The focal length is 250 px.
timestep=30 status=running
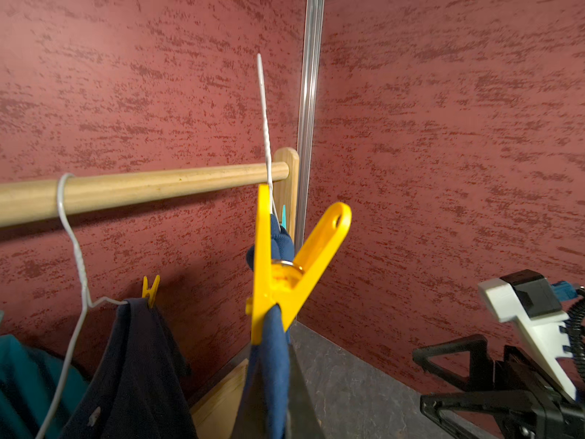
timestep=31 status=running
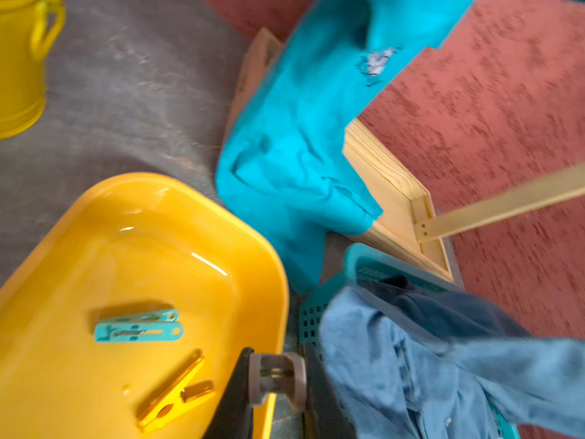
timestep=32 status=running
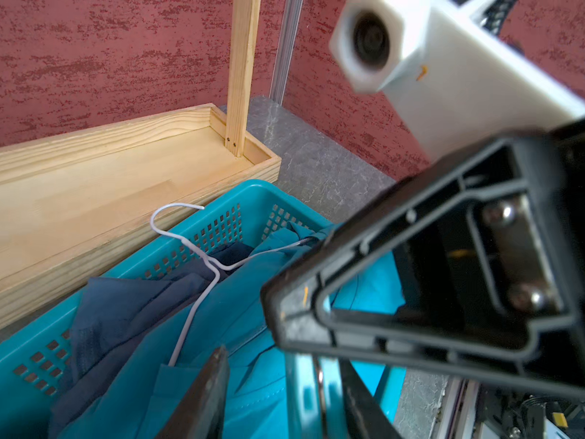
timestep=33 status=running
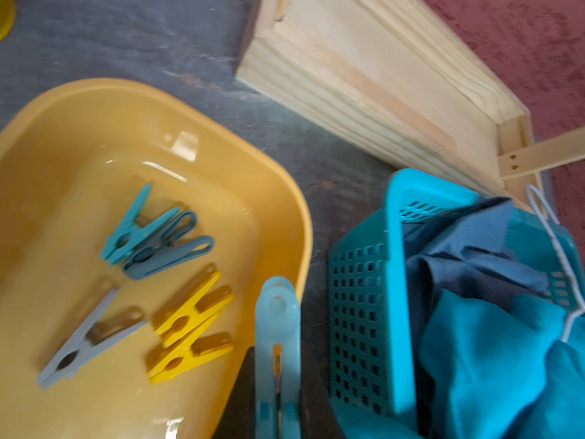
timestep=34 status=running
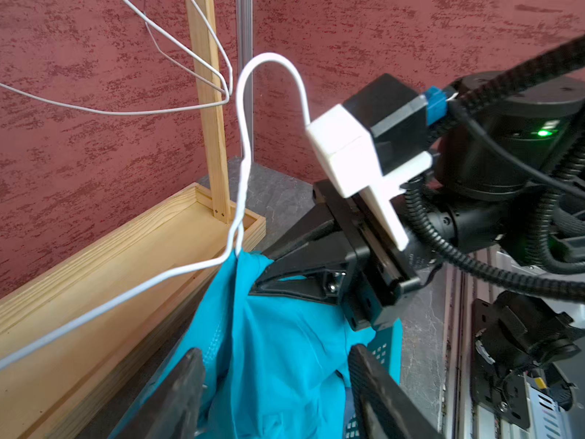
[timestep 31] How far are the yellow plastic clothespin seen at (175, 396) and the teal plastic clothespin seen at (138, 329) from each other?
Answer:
The distance is about 5.4 cm.
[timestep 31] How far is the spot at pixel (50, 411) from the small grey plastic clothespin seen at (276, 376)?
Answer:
Roughly 16.4 cm in a straight line.
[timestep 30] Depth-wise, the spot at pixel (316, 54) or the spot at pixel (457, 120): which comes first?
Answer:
The spot at pixel (457, 120) is in front.
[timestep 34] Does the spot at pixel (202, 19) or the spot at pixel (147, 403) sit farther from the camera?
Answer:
Looks like the spot at pixel (202, 19).
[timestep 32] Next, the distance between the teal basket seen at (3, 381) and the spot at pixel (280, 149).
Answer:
My estimate is 56.0 cm.
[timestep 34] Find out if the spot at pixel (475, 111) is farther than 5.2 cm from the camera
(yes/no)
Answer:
yes
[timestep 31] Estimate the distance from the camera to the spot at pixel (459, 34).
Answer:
It's 44.4 cm away.
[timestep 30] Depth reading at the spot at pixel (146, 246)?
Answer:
I'd estimate 42.6 cm.
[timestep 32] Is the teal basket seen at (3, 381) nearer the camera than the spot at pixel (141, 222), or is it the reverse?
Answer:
The teal basket seen at (3, 381) is closer.
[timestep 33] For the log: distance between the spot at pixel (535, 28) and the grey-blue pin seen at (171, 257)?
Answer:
It comes to 66.7 cm.
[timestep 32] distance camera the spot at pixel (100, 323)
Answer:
Approximately 19.4 cm.
